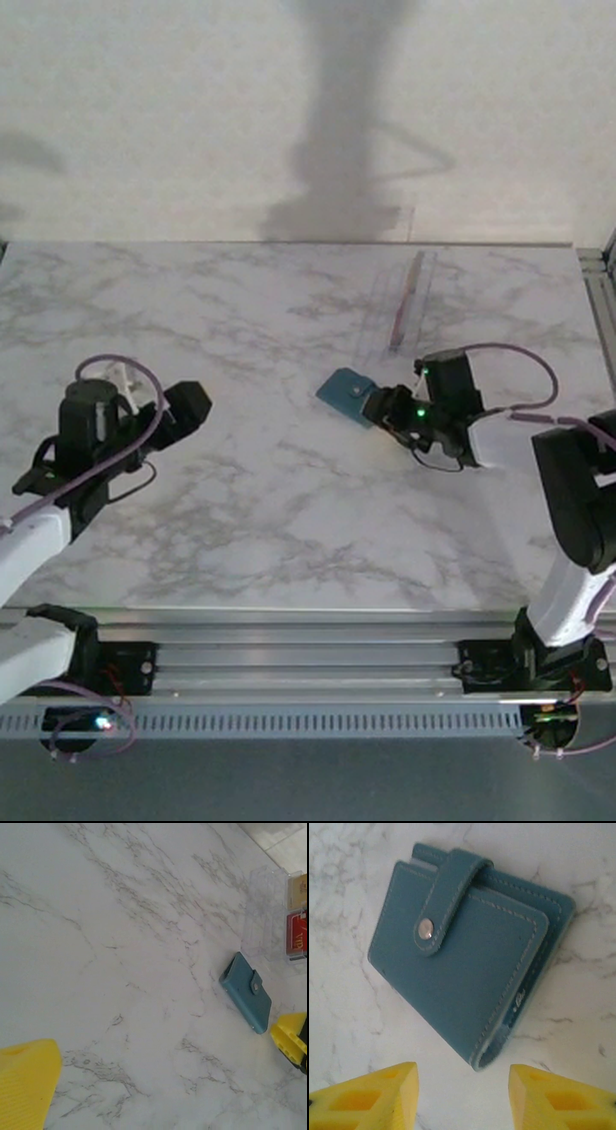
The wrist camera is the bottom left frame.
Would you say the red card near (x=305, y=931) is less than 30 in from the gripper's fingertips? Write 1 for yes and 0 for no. 1
